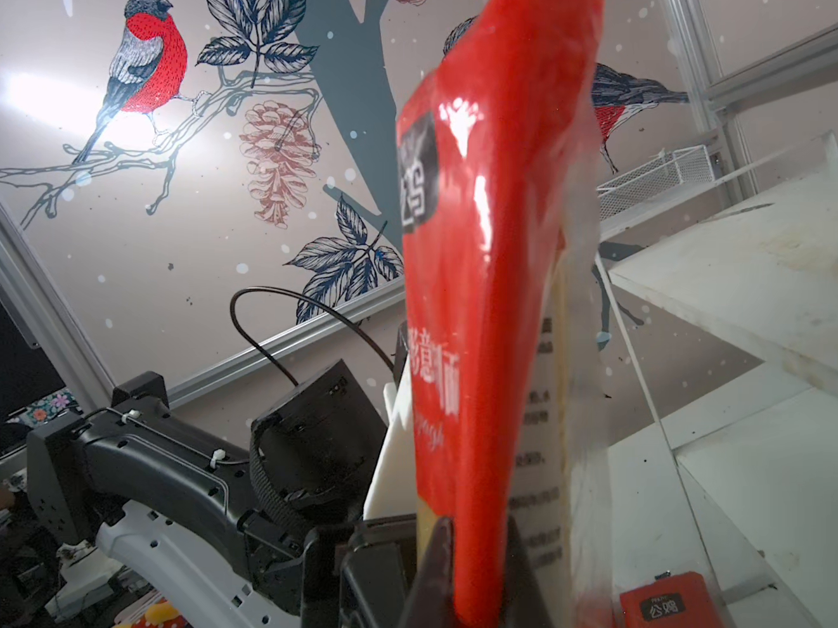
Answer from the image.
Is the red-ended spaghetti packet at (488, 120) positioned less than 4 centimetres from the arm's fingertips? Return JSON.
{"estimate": false}
